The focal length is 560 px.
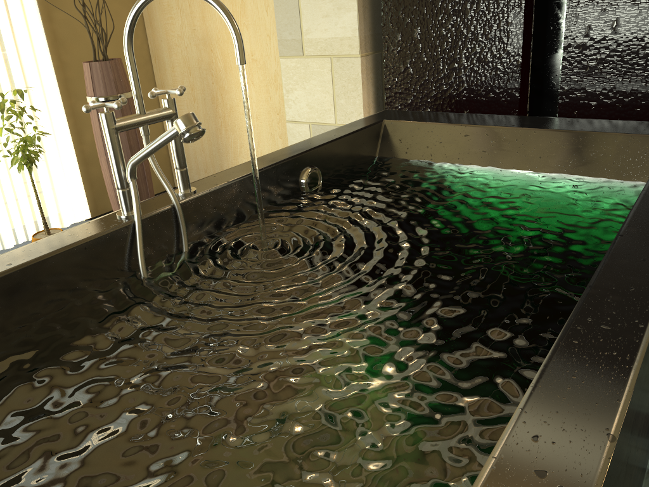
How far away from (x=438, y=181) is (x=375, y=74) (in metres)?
1.07

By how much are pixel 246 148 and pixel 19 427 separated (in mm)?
2841

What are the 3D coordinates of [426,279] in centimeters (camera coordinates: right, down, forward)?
(20, 9, 110)

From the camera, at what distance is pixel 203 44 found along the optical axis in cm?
341

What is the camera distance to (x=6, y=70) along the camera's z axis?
9.83 feet

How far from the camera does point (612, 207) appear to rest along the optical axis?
137 centimetres

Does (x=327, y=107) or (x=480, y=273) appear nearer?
(x=480, y=273)

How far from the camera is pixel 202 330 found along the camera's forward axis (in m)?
0.99

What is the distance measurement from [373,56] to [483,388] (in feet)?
6.60

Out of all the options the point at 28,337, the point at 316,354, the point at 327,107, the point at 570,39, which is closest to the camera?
the point at 316,354

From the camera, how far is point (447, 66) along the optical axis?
88.4 inches

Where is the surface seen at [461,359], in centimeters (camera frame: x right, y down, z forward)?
(21, 19, 85)

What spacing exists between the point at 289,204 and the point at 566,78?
3.79 feet

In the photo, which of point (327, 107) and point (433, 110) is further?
point (327, 107)

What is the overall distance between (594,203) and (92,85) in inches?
89.6

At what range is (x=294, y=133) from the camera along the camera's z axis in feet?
9.21

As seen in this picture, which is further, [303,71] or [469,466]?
[303,71]

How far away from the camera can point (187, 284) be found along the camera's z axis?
3.84 feet

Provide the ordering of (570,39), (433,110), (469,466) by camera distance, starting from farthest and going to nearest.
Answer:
(433,110) > (570,39) > (469,466)

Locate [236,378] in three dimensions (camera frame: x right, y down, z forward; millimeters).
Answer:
(-132, 217, 847)

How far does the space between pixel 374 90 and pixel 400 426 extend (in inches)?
81.4

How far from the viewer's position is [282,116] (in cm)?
324

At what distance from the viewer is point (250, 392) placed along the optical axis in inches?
31.8
